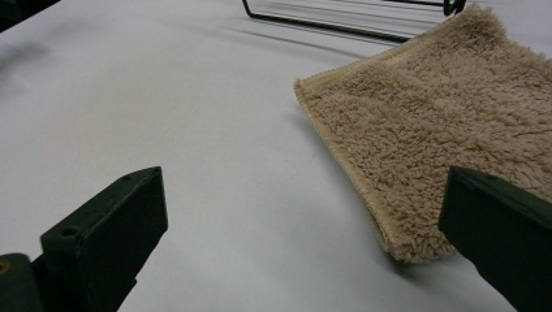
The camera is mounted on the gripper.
1. Check: the spot at 529,60 nearer than 6.2 cm to camera? Format: JSON
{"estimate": false}
2. Answer this for the image: the spot at 384,281 closer to the camera than the towel located at 444,109? Format: JSON
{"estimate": true}
3. What depth would a depth sensor at the camera report for the spot at 362,109? Answer in cm. Roughly is fine. Format: JSON
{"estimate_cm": 17}
